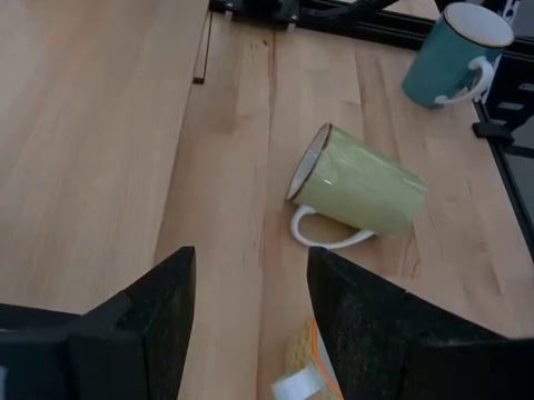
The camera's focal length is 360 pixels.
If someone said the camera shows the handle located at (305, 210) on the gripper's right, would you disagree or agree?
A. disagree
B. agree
B

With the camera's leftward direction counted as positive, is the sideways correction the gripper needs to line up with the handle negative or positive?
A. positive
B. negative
B

